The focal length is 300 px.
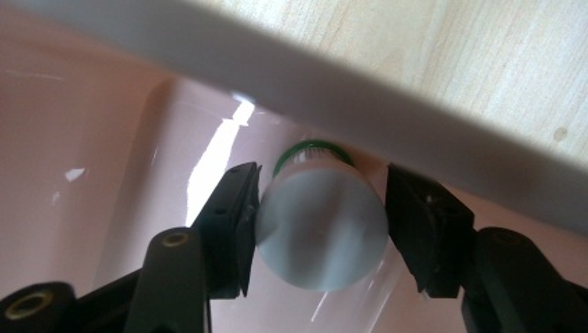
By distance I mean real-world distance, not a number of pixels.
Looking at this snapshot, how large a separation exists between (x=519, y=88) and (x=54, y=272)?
242 millimetres

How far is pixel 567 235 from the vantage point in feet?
0.50

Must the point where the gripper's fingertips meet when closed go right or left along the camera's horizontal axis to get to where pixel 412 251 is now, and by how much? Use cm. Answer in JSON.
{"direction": "right", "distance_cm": 2.3}

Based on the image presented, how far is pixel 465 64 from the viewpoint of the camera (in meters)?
0.14

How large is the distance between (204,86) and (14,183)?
0.10 meters

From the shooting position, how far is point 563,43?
13.4 cm

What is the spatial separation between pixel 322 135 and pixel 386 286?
0.08 m

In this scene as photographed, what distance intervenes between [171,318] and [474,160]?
14.6cm

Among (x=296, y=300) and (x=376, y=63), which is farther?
(x=296, y=300)

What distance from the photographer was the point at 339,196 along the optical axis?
3.14 inches

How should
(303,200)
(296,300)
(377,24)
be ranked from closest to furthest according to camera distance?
(303,200) → (377,24) → (296,300)

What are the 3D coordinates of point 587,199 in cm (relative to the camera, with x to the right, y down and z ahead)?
(14.5, 1.6, 14.8)

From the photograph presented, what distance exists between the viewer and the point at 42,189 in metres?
0.14

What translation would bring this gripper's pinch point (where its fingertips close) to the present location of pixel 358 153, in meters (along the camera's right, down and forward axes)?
(0.020, -0.014, 0.027)

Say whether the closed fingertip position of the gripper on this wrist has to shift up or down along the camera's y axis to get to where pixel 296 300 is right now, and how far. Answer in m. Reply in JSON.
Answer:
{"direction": "down", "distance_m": 0.061}

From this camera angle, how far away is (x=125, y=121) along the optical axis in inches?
5.35

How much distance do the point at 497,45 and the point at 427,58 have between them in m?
0.03

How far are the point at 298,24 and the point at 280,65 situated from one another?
0.02 meters

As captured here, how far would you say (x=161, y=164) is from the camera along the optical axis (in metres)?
0.14

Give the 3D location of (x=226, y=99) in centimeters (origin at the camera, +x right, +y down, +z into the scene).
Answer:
(-3.0, -3.0, 13.5)

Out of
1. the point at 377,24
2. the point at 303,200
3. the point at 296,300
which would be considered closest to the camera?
the point at 303,200

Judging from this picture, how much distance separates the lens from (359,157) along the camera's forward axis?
14.1 cm

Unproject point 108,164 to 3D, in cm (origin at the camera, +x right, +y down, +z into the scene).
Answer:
(-8.7, -0.1, 14.0)

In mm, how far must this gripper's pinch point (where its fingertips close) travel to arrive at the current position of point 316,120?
37

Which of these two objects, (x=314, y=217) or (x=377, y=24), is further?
(x=377, y=24)

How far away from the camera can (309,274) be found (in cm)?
8.2
